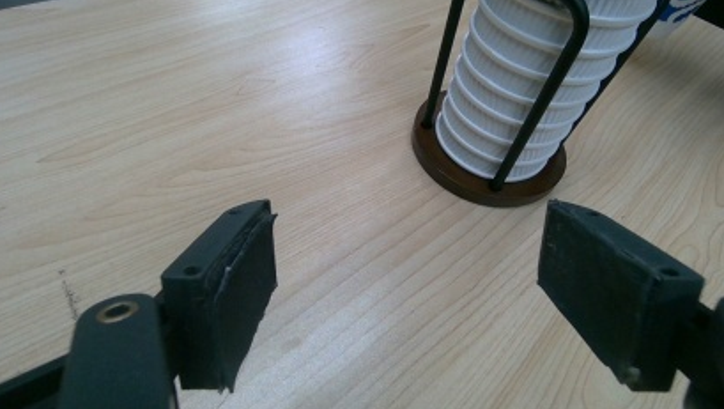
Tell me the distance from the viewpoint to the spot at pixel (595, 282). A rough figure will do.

79 millimetres

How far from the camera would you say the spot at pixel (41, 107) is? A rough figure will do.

254 millimetres

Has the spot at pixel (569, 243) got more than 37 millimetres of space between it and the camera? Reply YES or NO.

YES

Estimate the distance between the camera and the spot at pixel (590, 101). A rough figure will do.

226 millimetres

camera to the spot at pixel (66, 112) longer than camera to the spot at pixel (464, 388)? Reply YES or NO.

YES

